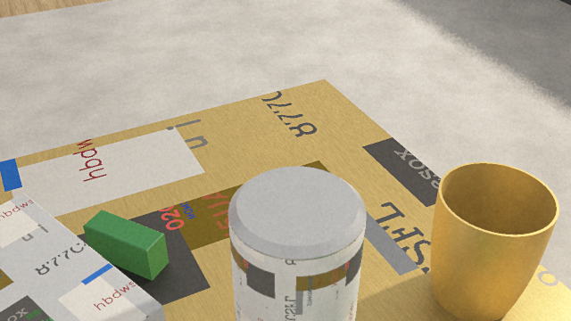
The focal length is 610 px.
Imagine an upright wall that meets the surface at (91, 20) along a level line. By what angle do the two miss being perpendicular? 0°
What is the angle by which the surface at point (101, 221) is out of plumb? 90°
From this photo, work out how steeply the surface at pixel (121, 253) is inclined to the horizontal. 90°
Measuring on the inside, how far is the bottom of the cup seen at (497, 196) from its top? 77 mm
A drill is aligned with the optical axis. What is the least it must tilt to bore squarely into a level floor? 54°
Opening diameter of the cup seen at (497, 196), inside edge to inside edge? 65 mm
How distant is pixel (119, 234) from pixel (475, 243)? 227 mm
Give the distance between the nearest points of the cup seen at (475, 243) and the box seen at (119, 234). 175 mm
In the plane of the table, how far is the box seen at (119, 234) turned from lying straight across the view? 27°
